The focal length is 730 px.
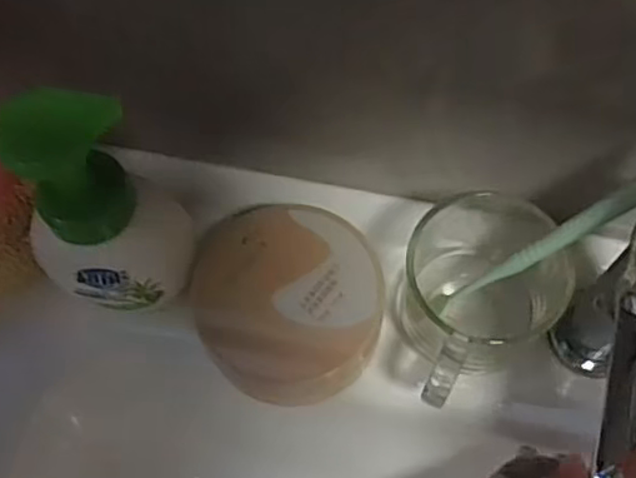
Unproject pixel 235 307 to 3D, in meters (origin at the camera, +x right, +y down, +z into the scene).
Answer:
(-0.045, 0.037, 0.393)

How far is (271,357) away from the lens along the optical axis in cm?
39.1

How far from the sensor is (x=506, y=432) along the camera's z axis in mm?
431

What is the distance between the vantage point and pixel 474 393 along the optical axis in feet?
1.38

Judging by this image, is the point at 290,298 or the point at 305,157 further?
the point at 305,157

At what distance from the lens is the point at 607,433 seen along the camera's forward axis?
1.023ft

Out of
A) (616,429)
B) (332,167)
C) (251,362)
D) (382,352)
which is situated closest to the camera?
(616,429)

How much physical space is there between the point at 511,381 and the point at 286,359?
0.14 m

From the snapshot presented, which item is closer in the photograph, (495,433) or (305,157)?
(495,433)

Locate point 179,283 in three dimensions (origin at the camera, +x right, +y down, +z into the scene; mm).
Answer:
(-80, 26, 414)

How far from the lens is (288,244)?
0.41 meters

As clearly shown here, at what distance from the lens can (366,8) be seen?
0.51 m

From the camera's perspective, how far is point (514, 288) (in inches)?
17.04

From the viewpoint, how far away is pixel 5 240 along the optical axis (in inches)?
17.20

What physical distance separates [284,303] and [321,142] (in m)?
0.14

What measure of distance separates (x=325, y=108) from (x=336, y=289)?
6.12 inches

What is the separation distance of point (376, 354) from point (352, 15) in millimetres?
236

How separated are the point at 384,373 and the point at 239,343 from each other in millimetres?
94

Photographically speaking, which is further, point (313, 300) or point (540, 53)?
point (540, 53)

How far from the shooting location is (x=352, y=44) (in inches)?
20.04

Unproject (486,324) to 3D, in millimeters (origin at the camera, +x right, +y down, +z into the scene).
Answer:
(101, 52, 436)

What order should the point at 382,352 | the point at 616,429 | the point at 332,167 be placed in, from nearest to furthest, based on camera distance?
the point at 616,429 → the point at 382,352 → the point at 332,167

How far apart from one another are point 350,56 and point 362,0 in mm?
39
